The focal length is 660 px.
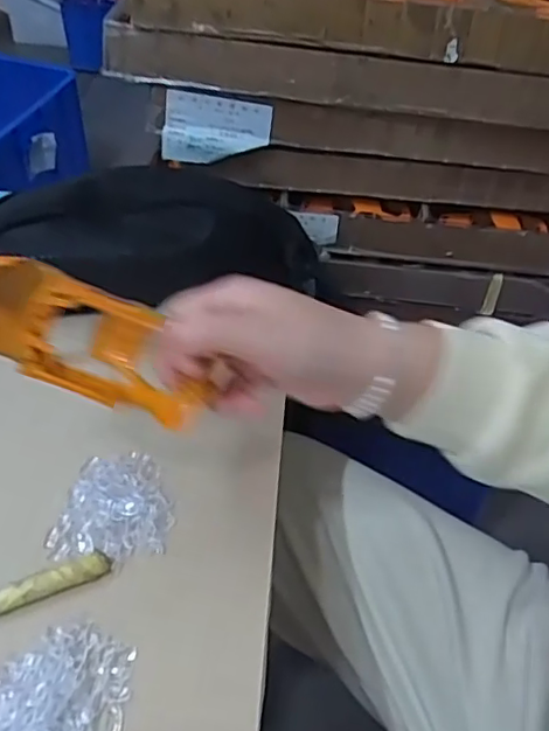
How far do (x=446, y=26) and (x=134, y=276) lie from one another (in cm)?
33.1

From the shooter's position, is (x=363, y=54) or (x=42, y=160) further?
(x=42, y=160)

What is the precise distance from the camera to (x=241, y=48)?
0.567 metres

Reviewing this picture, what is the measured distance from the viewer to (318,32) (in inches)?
21.54

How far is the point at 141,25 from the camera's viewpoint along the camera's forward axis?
22.19 inches

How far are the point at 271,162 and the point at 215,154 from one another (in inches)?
2.21

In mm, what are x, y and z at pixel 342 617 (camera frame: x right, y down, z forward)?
(52, 190, 512)

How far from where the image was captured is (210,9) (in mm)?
546

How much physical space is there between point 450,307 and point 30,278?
19.73 inches

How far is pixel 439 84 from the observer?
56.9cm

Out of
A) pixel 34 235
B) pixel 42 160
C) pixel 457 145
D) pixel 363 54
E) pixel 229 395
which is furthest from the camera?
pixel 42 160

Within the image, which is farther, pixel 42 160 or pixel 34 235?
pixel 42 160

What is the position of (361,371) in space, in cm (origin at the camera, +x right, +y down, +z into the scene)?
(4.7, 0.3, 35.4)

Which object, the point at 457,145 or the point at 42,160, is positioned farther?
the point at 42,160

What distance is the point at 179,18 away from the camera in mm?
552

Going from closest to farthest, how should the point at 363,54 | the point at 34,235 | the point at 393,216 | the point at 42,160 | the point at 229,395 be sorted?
1. the point at 229,395
2. the point at 34,235
3. the point at 363,54
4. the point at 393,216
5. the point at 42,160

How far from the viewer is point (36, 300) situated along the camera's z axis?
1.122 ft

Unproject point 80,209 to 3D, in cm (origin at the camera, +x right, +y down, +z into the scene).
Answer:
(-14.7, -11.8, 50.4)

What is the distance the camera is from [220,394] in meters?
0.380

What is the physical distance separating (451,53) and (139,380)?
39.5 centimetres

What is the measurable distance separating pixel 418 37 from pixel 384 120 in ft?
0.273

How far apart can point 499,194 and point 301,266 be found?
0.872ft

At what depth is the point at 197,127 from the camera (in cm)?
62.6
